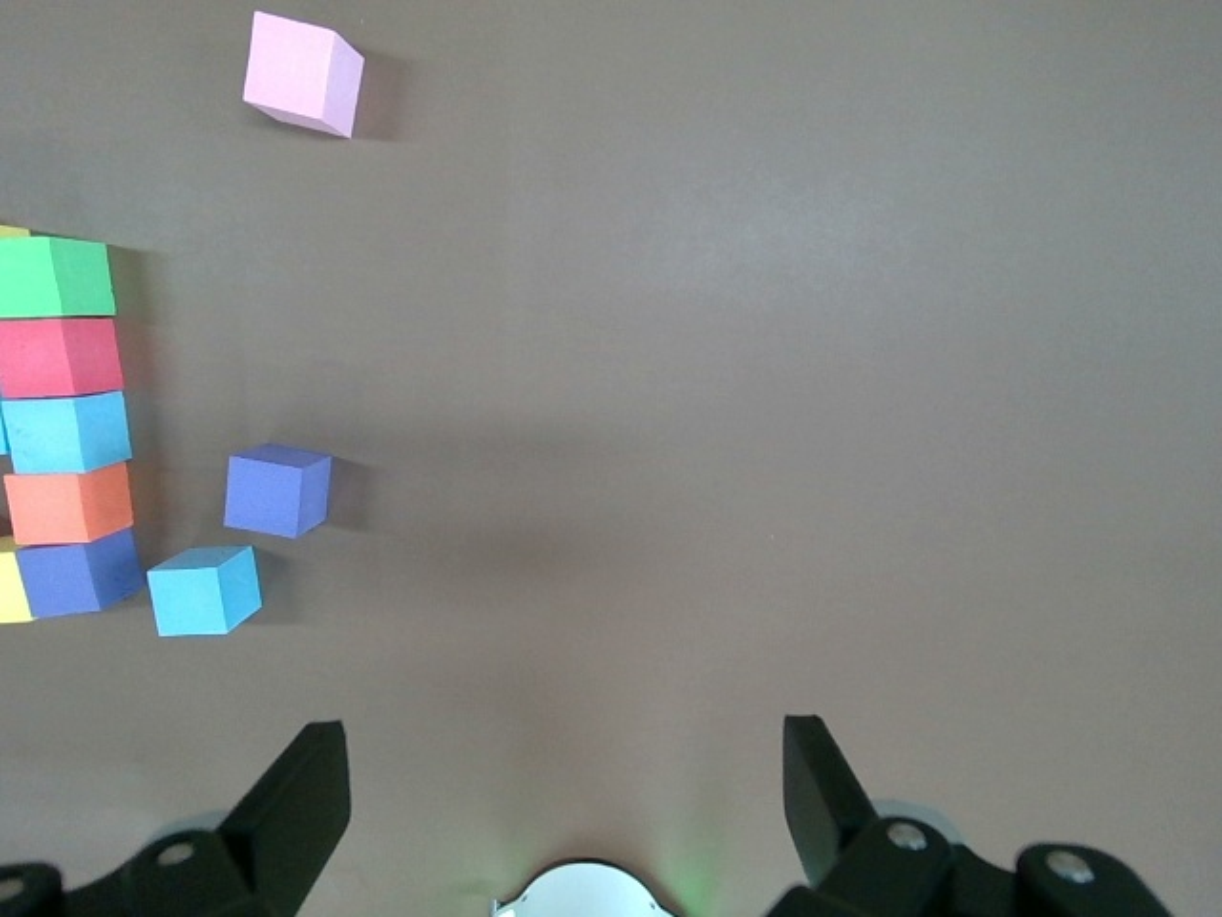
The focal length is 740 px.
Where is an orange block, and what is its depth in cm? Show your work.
Pixel: (52, 507)
Edge pixels: (66, 474), (72, 540)
Apparent size = sqrt((72 - 66)^2 + (540 - 474)^2) = 66 px
True size ≈ 5.6 cm
Distance from the camera = focal length * true size / apparent size = 740 * 5.6 / 66 = 62.8 cm
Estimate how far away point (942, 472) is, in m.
0.63
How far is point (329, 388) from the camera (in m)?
0.64
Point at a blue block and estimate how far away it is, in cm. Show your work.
Pixel: (205, 591)
Edge pixels: (198, 549), (212, 632)
Apparent size = sqrt((212 - 198)^2 + (632 - 549)^2) = 84 px
True size ≈ 7.4 cm
Distance from the camera = focal length * true size / apparent size = 740 * 7.4 / 84 = 65.2 cm
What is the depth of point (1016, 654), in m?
0.66
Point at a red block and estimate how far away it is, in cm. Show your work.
Pixel: (52, 358)
Edge pixels: (59, 320), (62, 396)
Apparent size = sqrt((62 - 59)^2 + (396 - 320)^2) = 76 px
True size ≈ 6.0 cm
Distance from the camera = focal length * true size / apparent size = 740 * 6.0 / 76 = 58.4 cm
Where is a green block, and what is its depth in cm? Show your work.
Pixel: (52, 277)
Edge pixels: (57, 239), (57, 316)
Apparent size = 316 - 239 = 77 px
True size ≈ 5.8 cm
Distance from the camera = focal length * true size / apparent size = 740 * 5.8 / 77 = 55.7 cm
